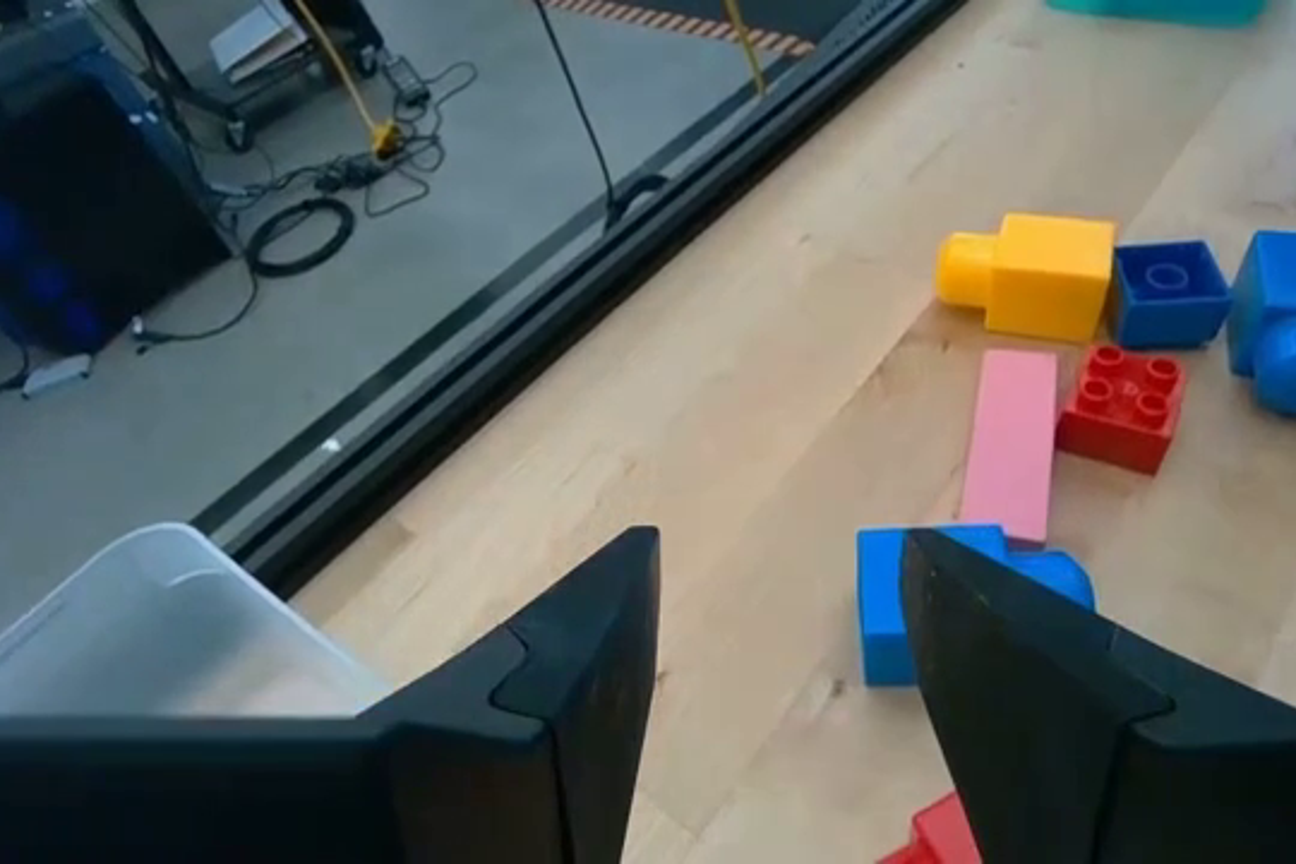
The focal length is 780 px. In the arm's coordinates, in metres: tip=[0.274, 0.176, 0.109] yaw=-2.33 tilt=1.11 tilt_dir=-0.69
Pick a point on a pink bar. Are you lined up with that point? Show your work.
Pink bar: pixel (1006, 483)
Where the gripper would land if it went straight down: (814, 831)
Offset right in the image ≈ 0.065 m
Offset up in the image ≈ 0.088 m
Image right, in the arm's axes = (cos(yaw), sin(yaw)) = (cos(-2.33), sin(-2.33)) = (-0.688, -0.725)
Image up, in the arm's axes = (-sin(yaw), cos(yaw)) = (0.725, -0.688)
Move = offset right × image right + offset up × image up = 0.065 × (-0.688, -0.725) + 0.088 × (0.725, -0.688) = (0.019, -0.108) m
Goal = tip + move = (0.274, 0.176) + (0.019, -0.108) = (0.293, 0.068) m
Distance to move = √(0.019² + (-0.108)²) = 0.110 m
Lined up (within 0.02 m)? 0.110 ≥ 0.02, so no
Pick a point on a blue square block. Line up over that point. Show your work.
Blue square block: pixel (1167, 308)
Where the gripper would land if it went straight down: (814, 831)
Offset right in the image ≈ 0.131 m
Offset up in the image ≈ 0.148 m
Image right, in the arm's axes = (cos(yaw), sin(yaw)) = (cos(-2.33), sin(-2.33)) = (-0.688, -0.725)
Image up, in the arm's axes = (-sin(yaw), cos(yaw)) = (0.725, -0.688)
Move = offset right × image right + offset up × image up = 0.131 × (-0.688, -0.725) + 0.148 × (0.725, -0.688) = (0.017, -0.197) m
Goal = tip + move = (0.274, 0.176) + (0.017, -0.197) = (0.291, -0.021) m
Distance to move = √(0.017² + (-0.197)²) = 0.198 m
Lined up before the move (within 0.02 m)? 0.198 ≥ 0.02, so no
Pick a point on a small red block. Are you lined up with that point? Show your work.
Small red block: pixel (1119, 416)
Where the gripper would land if it went straight down: (814, 831)
Offset right in the image ≈ 0.103 m
Offset up in the image ≈ 0.108 m
Image right, in the arm's axes = (cos(yaw), sin(yaw)) = (cos(-2.33), sin(-2.33)) = (-0.688, -0.725)
Image up, in the arm's axes = (-sin(yaw), cos(yaw)) = (0.725, -0.688)
Move = offset right × image right + offset up × image up = 0.103 × (-0.688, -0.725) + 0.108 × (0.725, -0.688) = (0.007, -0.149) m
Goal = tip + move = (0.274, 0.176) + (0.007, -0.149) = (0.281, 0.027) m
Distance to move = √(0.007² + (-0.149)²) = 0.149 m
Lined up (within 0.02 m)? 0.149 ≥ 0.02, so no
